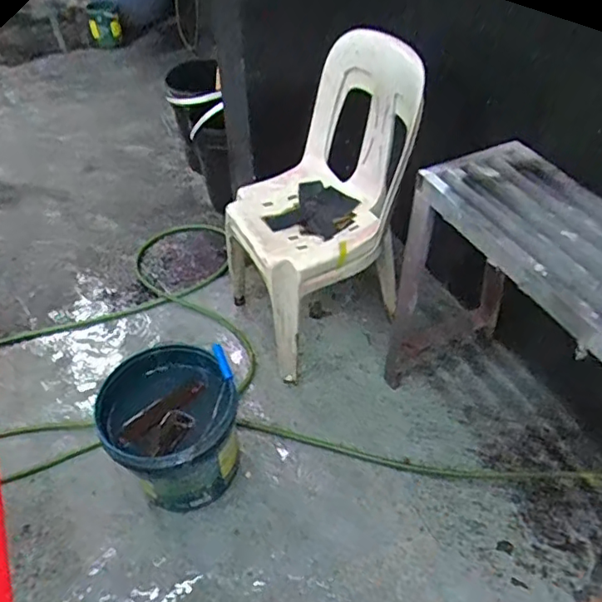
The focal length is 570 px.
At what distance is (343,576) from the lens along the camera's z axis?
130.2cm

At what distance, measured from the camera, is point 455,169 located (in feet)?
4.077

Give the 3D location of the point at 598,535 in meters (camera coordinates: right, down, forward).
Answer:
(0.712, 0.561, 1.365)

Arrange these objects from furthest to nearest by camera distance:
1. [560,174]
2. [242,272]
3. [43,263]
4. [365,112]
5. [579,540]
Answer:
[43,263] > [242,272] > [365,112] > [579,540] > [560,174]

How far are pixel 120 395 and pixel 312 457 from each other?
0.521 m

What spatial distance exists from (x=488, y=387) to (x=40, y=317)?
1.511 meters

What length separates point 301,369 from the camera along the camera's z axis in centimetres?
166.6

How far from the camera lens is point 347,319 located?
6.132ft

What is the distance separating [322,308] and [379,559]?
0.813 meters

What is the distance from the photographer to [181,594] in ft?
4.218

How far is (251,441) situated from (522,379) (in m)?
0.805

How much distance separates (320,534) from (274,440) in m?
0.283

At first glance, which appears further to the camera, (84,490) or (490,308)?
(490,308)

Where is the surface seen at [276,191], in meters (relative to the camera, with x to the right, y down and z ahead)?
(-0.072, -0.322, 1.677)

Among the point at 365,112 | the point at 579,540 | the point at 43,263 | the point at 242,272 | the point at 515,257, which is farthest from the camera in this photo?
the point at 43,263

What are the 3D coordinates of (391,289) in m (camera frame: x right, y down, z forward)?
(0.273, -0.034, 1.720)

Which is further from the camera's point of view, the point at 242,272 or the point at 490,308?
the point at 242,272

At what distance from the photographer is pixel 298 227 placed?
158.0 cm

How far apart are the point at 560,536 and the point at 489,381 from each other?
450 millimetres

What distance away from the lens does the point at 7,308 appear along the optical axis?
2.032 meters

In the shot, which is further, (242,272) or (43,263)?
(43,263)

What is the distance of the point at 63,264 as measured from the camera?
2155 millimetres

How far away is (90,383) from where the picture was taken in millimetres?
1753
